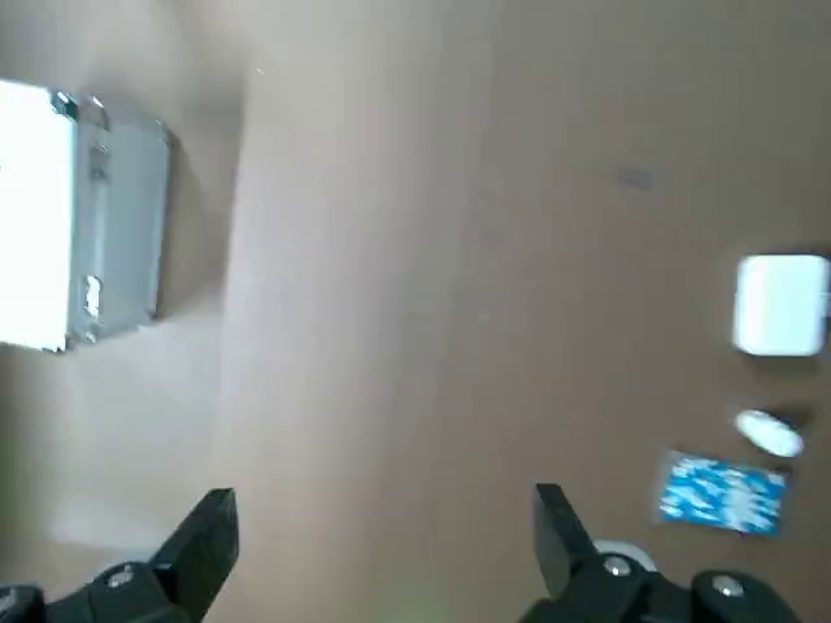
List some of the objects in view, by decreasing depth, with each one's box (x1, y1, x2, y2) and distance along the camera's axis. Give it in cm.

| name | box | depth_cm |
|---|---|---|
| blue patterned packet | [658, 452, 787, 536] | 59.7 |
| white oval object | [736, 410, 804, 458] | 54.8 |
| white square box | [734, 254, 831, 357] | 53.3 |
| white square box | [0, 80, 170, 352] | 47.3 |

